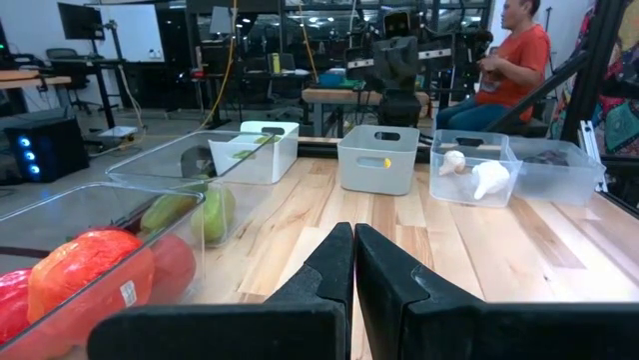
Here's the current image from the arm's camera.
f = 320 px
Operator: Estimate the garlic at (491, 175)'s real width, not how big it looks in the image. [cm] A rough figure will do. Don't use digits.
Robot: five centimetres
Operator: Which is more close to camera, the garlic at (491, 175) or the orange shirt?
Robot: the garlic
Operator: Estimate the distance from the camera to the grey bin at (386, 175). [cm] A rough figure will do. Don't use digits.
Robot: fifty-four centimetres
